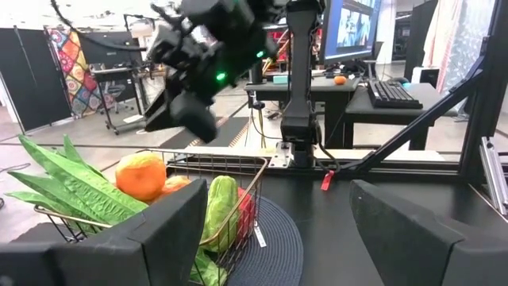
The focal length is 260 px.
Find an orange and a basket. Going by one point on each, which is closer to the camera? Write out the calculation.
Orange: pixel (140, 174), depth: about 38.2 cm
Basket: pixel (198, 166), depth: about 69.3 cm
Comparison: 38.2 < 69.3
Closer: orange
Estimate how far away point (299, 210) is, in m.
0.496
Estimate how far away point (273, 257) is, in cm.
39.4
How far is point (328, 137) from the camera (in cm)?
102.0
